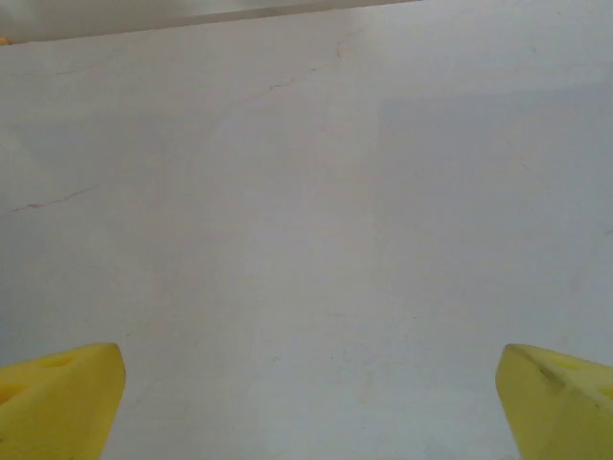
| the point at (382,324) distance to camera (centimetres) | 17.3 |
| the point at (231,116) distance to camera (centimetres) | 27.9 |
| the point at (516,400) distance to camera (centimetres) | 8.7 |
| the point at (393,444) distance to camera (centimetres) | 14.5 |
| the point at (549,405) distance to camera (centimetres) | 7.6 |
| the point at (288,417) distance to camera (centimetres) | 15.6 |
